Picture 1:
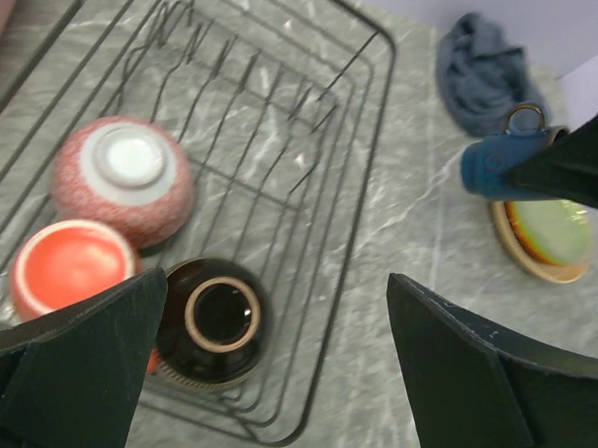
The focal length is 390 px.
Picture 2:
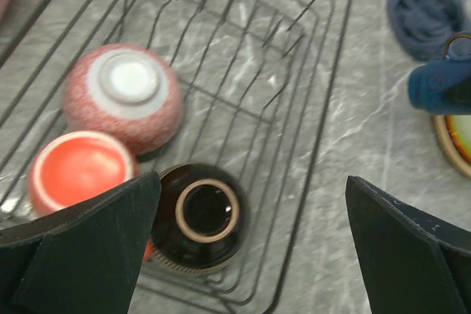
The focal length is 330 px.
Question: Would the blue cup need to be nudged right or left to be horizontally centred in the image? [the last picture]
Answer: left

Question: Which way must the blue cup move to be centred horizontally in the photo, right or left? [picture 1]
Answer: left

